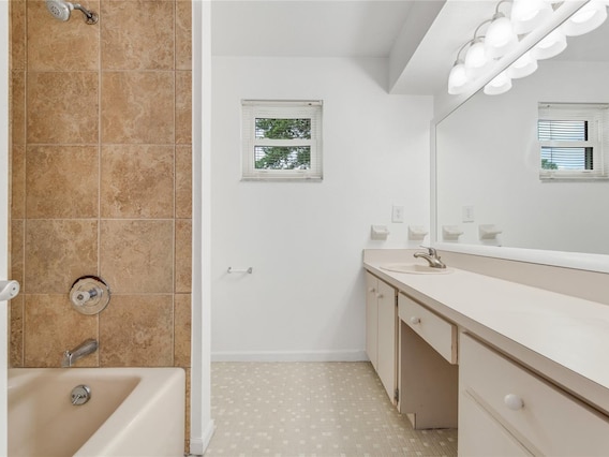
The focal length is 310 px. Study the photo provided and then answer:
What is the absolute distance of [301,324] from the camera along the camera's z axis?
229 cm

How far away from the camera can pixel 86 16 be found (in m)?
1.29

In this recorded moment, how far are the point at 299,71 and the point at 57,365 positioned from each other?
2.23 meters

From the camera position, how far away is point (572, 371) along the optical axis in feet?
1.66

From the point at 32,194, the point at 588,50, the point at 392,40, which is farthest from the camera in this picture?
the point at 392,40

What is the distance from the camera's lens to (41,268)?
4.23 feet

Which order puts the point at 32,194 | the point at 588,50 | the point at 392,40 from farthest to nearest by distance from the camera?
the point at 392,40 → the point at 32,194 → the point at 588,50

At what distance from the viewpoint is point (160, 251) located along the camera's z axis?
1.30 meters

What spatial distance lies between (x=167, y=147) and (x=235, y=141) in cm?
102

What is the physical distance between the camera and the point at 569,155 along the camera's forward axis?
1.12 metres

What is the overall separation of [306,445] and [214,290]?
1239mm

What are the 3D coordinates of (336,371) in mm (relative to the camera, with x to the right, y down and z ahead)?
(219, 981, 2099)

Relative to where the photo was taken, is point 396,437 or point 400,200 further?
point 400,200

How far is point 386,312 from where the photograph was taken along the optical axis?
5.53 ft

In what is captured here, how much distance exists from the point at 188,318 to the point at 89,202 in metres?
0.63

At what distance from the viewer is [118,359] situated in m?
1.30

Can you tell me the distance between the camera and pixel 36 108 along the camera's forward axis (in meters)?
1.30

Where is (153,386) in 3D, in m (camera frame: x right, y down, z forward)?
(-0.54, 0.57, 1.12)

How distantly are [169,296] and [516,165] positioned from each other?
64.8 inches

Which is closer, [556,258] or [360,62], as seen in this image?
[556,258]

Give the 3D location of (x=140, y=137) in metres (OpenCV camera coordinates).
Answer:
(-0.68, -0.38, 1.30)

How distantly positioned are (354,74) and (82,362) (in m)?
2.36
